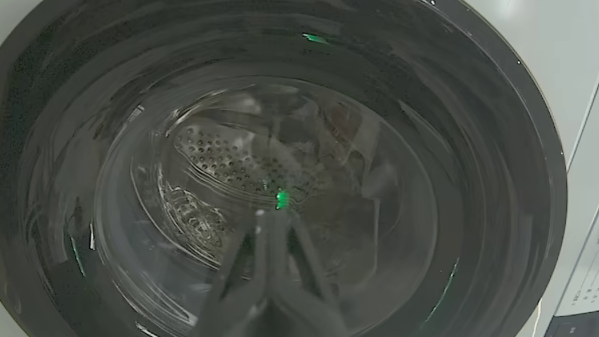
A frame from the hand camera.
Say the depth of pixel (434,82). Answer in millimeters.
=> 365 millimeters
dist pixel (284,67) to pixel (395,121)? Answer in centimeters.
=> 9.9 centimeters
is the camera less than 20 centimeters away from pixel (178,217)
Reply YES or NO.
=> NO
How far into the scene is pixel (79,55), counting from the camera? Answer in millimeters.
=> 361 millimeters
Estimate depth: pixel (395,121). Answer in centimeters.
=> 40.1 centimeters
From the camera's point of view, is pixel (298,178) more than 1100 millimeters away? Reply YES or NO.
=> NO
